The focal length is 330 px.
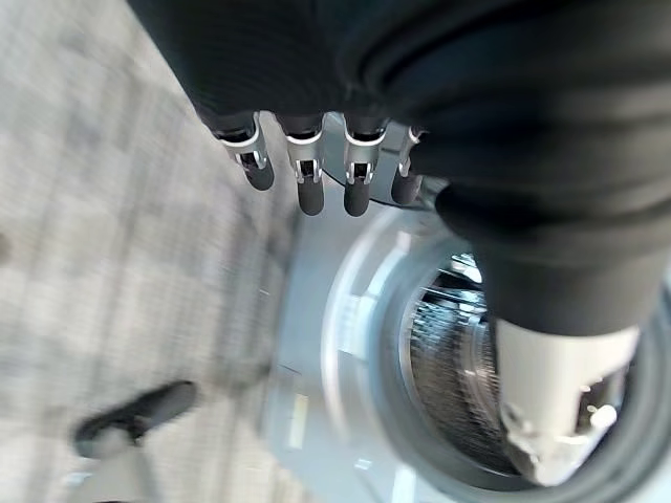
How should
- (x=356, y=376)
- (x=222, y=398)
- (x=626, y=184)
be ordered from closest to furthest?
(x=626, y=184)
(x=356, y=376)
(x=222, y=398)

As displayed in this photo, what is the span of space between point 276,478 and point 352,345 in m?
0.43

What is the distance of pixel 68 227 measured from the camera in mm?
489

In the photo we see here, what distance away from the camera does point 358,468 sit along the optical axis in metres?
0.43

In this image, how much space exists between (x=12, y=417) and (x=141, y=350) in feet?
0.58

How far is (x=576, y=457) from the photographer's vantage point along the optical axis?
0.08 m

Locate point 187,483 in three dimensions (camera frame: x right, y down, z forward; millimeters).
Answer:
(-280, 380, 594)

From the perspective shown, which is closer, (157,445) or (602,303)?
(602,303)

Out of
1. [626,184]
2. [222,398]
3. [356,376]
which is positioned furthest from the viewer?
[222,398]

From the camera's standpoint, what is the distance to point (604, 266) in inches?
2.32

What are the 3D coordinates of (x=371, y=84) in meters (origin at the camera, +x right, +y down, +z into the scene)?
(0.006, -0.040, 0.069)

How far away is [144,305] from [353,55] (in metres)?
0.59

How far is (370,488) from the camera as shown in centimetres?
41.4

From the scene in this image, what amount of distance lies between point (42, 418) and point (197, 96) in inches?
24.42

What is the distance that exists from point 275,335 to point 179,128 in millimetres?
414

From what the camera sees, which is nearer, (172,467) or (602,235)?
(602,235)

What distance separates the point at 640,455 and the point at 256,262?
0.59 m

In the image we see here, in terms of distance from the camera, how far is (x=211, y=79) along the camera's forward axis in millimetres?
78

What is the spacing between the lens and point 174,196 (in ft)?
1.85

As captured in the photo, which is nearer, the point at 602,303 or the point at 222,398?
the point at 602,303

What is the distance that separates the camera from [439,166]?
0.230ft

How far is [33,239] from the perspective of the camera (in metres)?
0.47

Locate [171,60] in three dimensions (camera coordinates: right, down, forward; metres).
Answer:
(-0.039, -0.049, 0.075)
